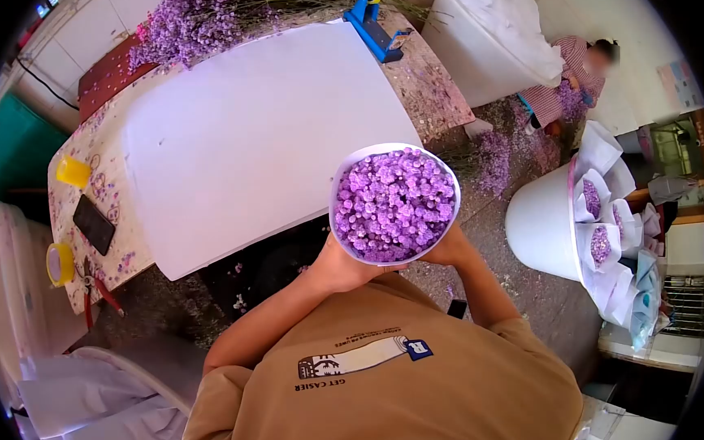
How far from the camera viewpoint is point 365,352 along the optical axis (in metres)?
0.23

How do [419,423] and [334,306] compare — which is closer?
[419,423]

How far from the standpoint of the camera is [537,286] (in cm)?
147.4

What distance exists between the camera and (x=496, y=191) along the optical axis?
133.1 cm

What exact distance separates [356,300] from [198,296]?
30.20 inches

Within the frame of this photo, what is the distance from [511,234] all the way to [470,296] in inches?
48.48

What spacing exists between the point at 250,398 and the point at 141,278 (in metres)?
1.12

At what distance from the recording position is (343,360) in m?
0.23

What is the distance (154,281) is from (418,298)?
1149mm

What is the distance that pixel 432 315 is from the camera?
1.008ft

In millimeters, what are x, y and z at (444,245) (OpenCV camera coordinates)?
(137, 36, 353)

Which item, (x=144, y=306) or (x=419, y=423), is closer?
(x=419, y=423)

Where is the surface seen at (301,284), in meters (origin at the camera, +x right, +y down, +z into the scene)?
(-0.068, 0.085, 0.324)

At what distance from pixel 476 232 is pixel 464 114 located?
2.945 ft

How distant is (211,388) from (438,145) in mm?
1417

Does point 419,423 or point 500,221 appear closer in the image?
point 419,423

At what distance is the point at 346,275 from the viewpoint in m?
0.29

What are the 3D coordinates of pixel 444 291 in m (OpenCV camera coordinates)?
(0.487, 0.372, 1.218)

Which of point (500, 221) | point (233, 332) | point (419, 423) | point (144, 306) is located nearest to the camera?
point (419, 423)

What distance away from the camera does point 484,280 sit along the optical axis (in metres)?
0.35

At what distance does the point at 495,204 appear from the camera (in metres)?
1.39

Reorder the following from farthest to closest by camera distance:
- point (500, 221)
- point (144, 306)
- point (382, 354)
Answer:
point (500, 221) → point (144, 306) → point (382, 354)

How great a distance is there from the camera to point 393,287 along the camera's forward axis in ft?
1.29
